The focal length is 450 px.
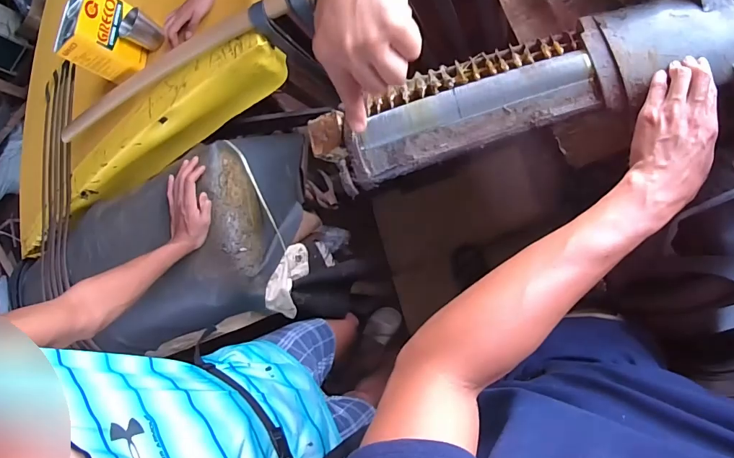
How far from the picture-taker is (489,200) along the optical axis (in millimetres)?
1300

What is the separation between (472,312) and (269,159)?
0.789 meters

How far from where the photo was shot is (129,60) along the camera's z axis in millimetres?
917

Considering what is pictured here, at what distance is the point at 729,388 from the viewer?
0.439m

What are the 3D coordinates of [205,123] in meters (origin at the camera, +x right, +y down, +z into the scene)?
(-0.385, -0.223, 0.967)

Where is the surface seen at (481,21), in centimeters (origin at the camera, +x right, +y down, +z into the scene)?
(24.2, -47.2, 90.8)

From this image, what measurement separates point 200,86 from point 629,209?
841 mm

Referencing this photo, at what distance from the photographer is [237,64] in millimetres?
825

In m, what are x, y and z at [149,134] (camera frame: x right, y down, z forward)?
(-0.523, -0.193, 0.940)

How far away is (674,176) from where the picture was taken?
0.952 ft

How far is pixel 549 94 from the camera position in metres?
0.385

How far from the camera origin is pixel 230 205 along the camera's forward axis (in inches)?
32.68

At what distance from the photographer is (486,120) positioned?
40.7cm

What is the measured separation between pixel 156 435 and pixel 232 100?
26.97 inches

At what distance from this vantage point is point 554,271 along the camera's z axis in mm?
303
